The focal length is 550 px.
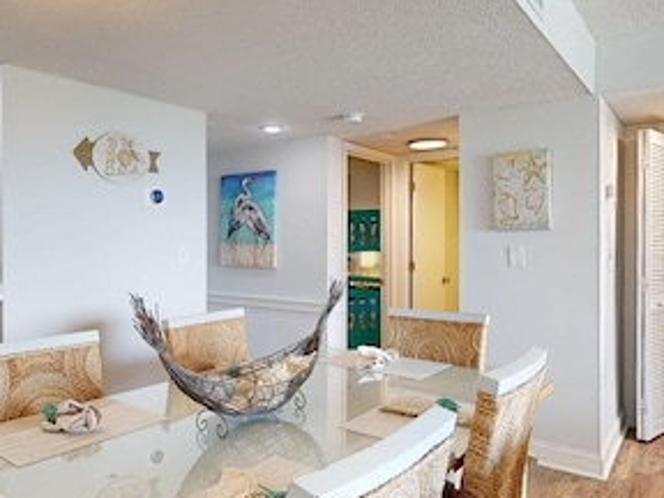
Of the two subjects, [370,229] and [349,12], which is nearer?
[349,12]

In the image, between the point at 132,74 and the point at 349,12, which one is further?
the point at 132,74

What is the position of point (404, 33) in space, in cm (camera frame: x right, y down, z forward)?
(25, -84, 220)

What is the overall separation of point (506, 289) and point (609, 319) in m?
0.58

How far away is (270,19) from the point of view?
6.49ft

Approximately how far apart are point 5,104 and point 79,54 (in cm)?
46

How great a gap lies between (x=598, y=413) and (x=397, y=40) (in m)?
2.30

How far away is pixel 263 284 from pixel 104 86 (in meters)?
2.30

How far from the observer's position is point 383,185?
5.27 m

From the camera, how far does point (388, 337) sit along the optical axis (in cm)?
276

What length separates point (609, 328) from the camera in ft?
11.5

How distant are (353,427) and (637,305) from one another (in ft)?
9.28

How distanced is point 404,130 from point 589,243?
1492 millimetres

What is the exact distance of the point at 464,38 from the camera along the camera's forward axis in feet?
7.48

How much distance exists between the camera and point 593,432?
3.30 metres

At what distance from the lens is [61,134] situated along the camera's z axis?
255cm

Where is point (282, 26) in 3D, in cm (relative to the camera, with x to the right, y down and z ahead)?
(-21, -84, 205)

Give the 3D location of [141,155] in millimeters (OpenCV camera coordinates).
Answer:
(-1105, -536, 2973)

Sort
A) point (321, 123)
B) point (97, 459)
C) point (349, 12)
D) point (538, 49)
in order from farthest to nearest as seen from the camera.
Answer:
point (321, 123) → point (538, 49) → point (349, 12) → point (97, 459)

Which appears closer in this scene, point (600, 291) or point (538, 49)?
point (538, 49)

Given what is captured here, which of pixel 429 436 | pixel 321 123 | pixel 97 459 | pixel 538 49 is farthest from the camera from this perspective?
pixel 321 123

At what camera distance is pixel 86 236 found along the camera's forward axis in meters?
2.70

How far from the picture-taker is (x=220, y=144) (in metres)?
4.50
